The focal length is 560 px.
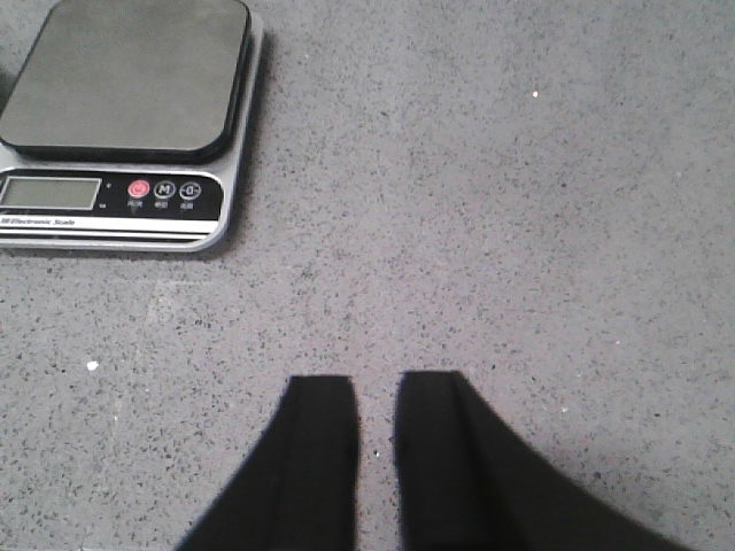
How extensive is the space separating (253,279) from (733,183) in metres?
0.304

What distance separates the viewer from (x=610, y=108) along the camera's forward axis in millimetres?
394

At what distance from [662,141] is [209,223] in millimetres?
296

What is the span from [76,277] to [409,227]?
19.3cm

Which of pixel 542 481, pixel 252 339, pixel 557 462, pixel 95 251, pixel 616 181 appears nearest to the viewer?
pixel 542 481

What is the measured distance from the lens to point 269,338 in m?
0.303

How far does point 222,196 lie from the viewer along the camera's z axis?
0.325 m

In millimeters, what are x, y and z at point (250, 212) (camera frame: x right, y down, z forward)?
(-69, -30, 345)

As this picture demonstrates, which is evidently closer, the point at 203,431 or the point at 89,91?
the point at 203,431

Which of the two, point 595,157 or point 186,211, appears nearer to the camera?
point 186,211

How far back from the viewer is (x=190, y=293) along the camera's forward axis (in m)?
0.317

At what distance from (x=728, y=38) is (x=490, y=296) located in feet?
0.997

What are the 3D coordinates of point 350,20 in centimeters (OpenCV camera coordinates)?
(-1.0, -18.8, 44.2)

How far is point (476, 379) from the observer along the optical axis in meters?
0.292

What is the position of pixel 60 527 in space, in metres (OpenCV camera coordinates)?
(-0.136, 0.119, 0.256)

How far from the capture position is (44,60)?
36.2 cm

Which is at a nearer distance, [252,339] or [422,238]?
[252,339]

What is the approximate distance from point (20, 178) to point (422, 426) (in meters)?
0.325

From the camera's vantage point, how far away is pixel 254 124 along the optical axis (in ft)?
1.257

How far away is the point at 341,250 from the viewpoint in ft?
1.089

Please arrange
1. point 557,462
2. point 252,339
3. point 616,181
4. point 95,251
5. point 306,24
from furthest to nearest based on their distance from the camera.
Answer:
point 306,24, point 616,181, point 95,251, point 252,339, point 557,462

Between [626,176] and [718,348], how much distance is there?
11.9 centimetres

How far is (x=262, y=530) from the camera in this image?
68mm
